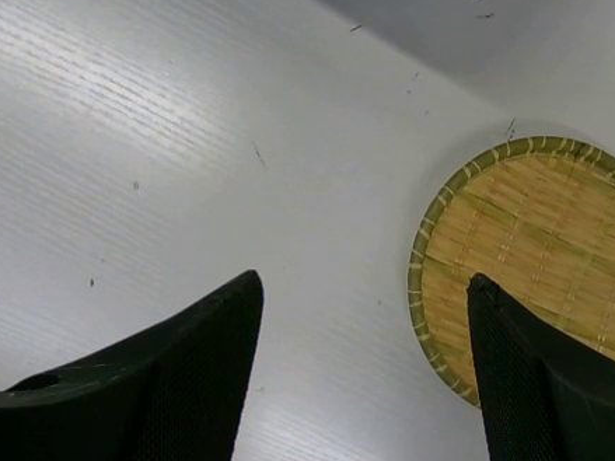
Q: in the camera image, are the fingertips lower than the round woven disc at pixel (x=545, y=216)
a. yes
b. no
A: a. yes
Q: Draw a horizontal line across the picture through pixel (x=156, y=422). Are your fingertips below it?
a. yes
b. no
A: b. no
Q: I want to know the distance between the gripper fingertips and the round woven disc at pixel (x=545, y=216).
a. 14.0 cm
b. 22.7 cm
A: b. 22.7 cm
